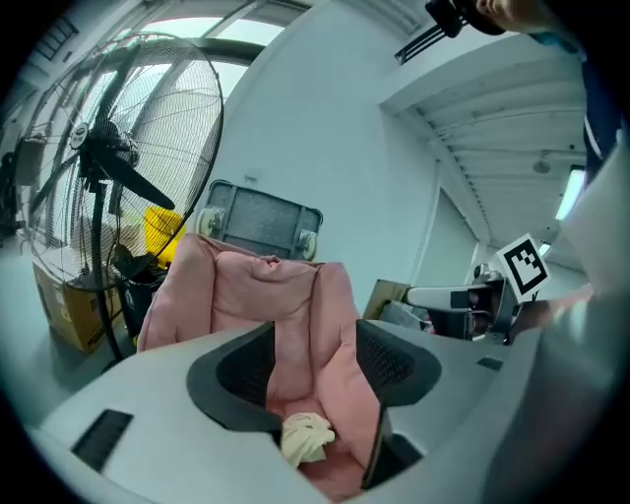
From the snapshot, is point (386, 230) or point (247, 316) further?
point (386, 230)

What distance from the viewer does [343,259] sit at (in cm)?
129.2

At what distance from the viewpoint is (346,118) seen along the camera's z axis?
1018mm

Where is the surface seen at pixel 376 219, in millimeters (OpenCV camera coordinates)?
(576, -302, 1337)

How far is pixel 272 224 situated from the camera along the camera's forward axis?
82.9cm

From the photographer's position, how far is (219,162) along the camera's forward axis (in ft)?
2.624

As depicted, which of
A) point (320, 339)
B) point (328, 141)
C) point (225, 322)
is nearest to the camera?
point (225, 322)

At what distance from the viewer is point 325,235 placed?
3.884 feet

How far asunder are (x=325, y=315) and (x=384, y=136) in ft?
5.408

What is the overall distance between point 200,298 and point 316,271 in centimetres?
43.3

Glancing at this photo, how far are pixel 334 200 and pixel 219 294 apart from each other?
1.015 metres

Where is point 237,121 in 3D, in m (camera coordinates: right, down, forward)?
(-0.536, -0.893, 0.766)

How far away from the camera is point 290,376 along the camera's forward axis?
425 millimetres

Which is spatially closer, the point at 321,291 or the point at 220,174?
the point at 321,291

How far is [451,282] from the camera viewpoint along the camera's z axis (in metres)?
2.712

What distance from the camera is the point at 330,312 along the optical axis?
52.8 cm

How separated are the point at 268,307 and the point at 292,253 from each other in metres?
0.423

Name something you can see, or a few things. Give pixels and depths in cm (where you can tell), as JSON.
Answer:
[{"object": "pink seat", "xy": [296, 326], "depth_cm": 51.9}, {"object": "cloth", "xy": [306, 439]}]
